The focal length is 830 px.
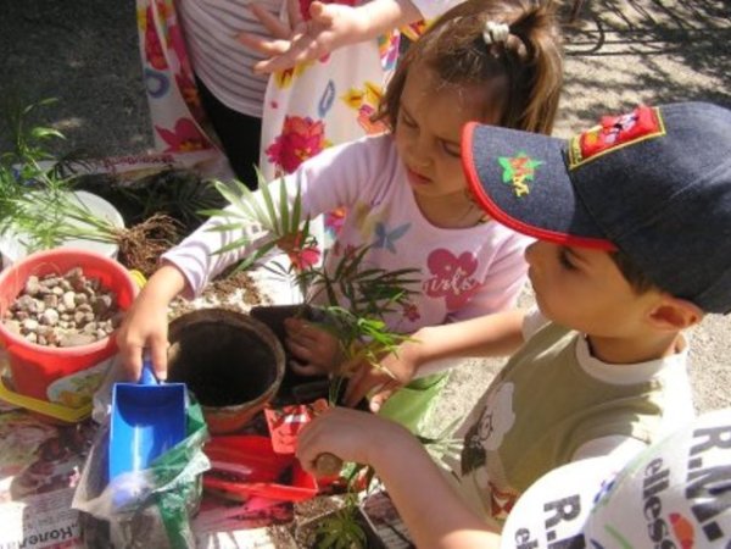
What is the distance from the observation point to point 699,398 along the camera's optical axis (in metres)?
2.29

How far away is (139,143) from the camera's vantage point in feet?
8.21

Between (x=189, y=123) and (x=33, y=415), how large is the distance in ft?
2.63

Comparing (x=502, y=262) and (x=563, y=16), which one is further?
(x=563, y=16)

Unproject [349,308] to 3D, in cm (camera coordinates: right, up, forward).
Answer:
(-2, -5, 115)

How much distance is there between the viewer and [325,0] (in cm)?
140

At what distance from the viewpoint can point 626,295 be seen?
87cm

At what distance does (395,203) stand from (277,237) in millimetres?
235

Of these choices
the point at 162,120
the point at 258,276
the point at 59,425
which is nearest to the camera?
the point at 59,425

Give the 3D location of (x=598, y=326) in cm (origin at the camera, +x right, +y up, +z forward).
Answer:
(26, -6, 92)

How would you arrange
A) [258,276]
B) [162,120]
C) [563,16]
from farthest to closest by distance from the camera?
[563,16]
[162,120]
[258,276]

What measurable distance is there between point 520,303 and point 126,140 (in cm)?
127

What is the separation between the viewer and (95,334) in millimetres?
1105

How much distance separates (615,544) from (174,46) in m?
1.30

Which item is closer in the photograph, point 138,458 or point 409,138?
point 138,458

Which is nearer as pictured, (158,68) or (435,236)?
(435,236)

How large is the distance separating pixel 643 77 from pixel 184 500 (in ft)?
10.2

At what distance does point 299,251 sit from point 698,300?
0.51 metres

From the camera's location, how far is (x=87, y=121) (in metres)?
2.52

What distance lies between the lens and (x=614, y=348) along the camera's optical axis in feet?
3.20

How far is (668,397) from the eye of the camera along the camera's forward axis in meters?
0.93

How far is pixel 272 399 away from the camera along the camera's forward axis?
40.8 inches

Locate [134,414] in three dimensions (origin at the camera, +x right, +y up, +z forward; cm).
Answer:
(-27, -17, 98)
